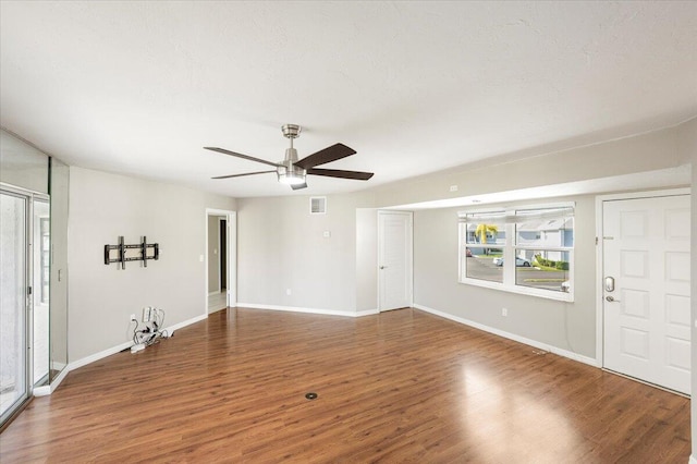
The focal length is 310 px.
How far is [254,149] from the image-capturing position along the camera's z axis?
2.90 meters

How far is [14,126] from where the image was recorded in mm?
2367

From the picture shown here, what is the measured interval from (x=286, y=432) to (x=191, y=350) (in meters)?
2.46

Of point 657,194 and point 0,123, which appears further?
point 657,194

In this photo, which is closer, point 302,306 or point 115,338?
point 115,338

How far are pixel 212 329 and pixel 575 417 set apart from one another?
196 inches

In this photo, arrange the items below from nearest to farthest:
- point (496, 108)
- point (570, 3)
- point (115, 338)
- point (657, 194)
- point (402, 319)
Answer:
point (570, 3) → point (496, 108) → point (657, 194) → point (115, 338) → point (402, 319)

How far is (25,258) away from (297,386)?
2924 mm

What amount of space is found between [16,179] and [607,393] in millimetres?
5903

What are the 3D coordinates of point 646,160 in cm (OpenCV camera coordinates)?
(237, -57, 247)

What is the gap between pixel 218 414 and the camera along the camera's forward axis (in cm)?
279

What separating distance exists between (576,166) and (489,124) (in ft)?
4.17

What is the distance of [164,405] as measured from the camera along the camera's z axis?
9.63ft

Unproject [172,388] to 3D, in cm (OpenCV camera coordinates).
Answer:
(-185, 165, 327)

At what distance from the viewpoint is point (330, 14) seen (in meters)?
1.16

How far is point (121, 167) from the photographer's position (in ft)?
12.3

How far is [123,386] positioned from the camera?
131 inches

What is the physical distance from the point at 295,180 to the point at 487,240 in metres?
3.97

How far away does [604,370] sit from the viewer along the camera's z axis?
12.0 ft

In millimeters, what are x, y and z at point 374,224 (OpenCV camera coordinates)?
(514, -142, 6234)

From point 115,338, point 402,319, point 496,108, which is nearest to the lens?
point 496,108

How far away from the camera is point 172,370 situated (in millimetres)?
3689

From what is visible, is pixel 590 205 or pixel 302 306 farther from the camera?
pixel 302 306
